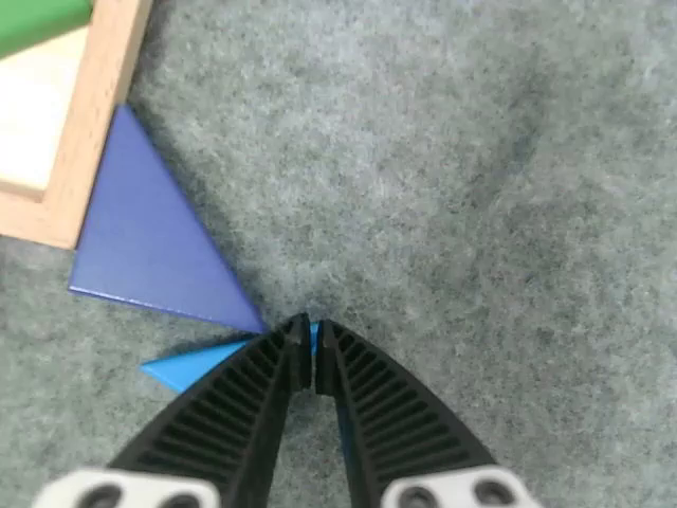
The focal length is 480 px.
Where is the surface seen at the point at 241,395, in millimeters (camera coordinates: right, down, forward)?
(-22, 29, 98)

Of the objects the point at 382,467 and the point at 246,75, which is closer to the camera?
the point at 382,467

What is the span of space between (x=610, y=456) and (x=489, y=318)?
0.191ft

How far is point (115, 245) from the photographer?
11.6 cm

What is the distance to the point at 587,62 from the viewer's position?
5.65 inches

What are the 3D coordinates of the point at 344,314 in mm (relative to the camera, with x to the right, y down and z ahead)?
(-1, 17, 133)

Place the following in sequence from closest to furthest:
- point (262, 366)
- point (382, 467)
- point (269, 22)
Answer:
point (382, 467)
point (262, 366)
point (269, 22)

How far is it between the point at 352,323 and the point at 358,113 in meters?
0.059

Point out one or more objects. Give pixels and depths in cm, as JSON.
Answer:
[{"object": "purple triangle", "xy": [148, 254], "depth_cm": 11.7}]

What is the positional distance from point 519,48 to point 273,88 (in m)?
0.073

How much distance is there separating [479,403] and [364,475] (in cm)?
7.2

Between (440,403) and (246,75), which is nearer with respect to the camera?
(440,403)

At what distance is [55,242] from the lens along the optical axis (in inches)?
4.50

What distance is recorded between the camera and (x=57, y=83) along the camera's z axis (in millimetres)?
120

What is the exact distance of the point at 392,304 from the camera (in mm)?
135

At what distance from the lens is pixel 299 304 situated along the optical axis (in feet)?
0.432

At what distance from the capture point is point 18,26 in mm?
110

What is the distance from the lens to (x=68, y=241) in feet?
0.376
